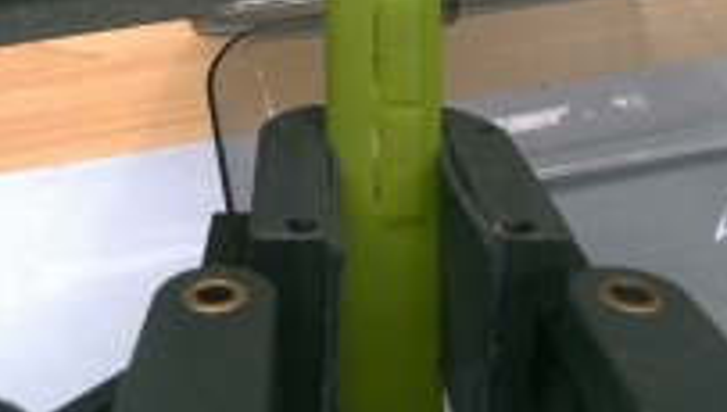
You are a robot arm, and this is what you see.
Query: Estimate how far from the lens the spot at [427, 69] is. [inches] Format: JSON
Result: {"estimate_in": 3.7}
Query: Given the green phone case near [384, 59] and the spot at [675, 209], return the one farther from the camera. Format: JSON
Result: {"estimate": "spot at [675, 209]"}
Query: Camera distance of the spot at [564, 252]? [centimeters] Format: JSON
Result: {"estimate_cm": 8.0}
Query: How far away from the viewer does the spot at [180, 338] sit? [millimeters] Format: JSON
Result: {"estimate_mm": 66}
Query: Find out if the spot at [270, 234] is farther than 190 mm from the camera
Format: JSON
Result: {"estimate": false}
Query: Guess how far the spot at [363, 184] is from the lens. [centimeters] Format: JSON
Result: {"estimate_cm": 9.5}
